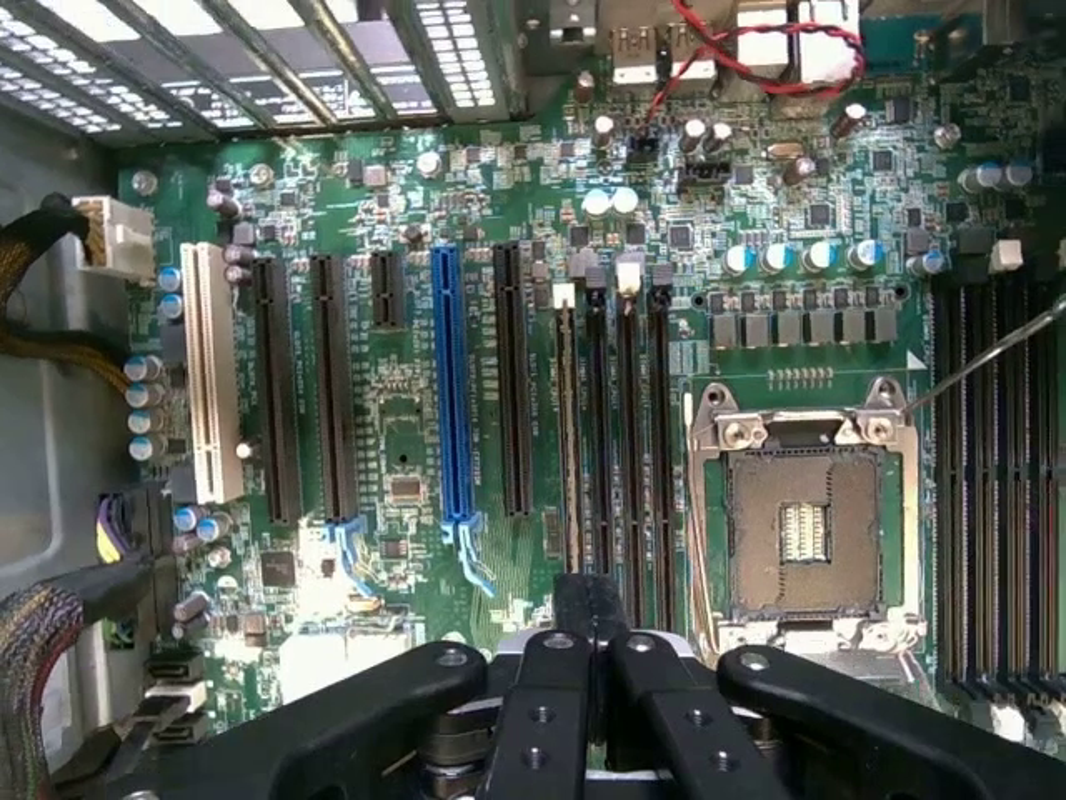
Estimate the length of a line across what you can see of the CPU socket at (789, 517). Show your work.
Real size ≈ 7.4 cm
Endpoints: (696, 521), (917, 512)
Size in the image = √((917 - 696)² + (521 - 512)²) = 221 px
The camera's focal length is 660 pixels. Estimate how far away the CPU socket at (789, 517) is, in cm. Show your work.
Depth = focal length × real size / size in the image = 660 × 7.4 / 221 = 22.1 cm
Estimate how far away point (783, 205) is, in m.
0.215
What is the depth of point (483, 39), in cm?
16.3
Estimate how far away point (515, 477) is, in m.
0.217
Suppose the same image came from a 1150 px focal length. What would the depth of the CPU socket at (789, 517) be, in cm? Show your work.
Depth = focal length × real size / size in the image = 1150 × 7.4 / 221 = 38.5 cm
